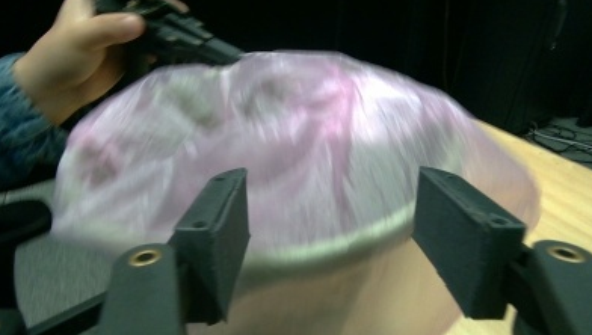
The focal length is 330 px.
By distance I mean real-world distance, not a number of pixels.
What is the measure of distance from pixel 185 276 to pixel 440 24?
1.778m

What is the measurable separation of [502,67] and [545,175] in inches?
50.32

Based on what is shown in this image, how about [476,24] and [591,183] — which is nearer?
[591,183]

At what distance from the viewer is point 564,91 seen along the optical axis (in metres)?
1.723

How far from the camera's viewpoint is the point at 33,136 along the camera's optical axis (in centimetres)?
32.2

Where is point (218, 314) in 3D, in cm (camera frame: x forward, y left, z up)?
(7.4, 1.7, -3.3)

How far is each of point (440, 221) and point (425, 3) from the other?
1681mm

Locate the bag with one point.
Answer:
(302,138)

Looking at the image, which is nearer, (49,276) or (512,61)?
(49,276)

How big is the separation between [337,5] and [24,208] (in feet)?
4.576

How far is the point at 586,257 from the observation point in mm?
62

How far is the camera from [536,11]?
132.0 centimetres

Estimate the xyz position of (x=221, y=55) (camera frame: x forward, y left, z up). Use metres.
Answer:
(0.310, 0.070, 0.106)

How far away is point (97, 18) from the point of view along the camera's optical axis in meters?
0.281

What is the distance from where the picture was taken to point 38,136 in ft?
1.067

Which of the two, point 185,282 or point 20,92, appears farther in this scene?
point 20,92

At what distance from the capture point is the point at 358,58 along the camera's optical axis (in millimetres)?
1650

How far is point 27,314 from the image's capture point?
1.036 metres
